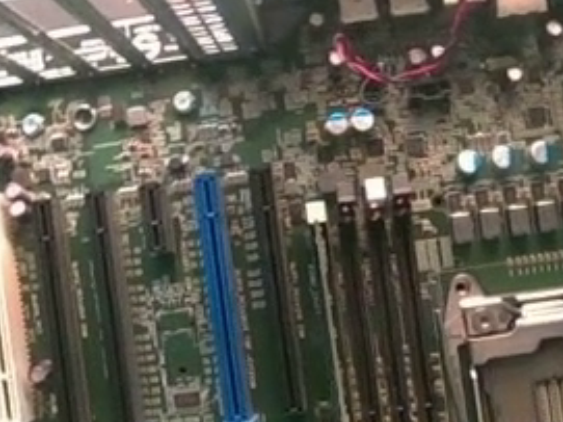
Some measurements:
Question: depth of the surface at <399, 262>
(Unit: inches)
Answer: 12 inches

Question: Can you tell how far the socket at pixel <555, 410> is from the camera? (Unit: inches)
Answer: 12 inches

Question: distance camera the surface at <337, 194>
(Unit: inches)
Answer: 11 inches

Question: Give an estimate of the distance between the socket at pixel <555, 410> and the surface at <337, 194>. (Unit: inches)
Answer: 4 inches

Question: I'm wondering how far the surface at <426, 271> is from the surface at <127, 304>. (Unit: inches)
Answer: 4 inches

Question: Is the surface at <524, 379> more than 20 inches from where the picture was taken?
Answer: no

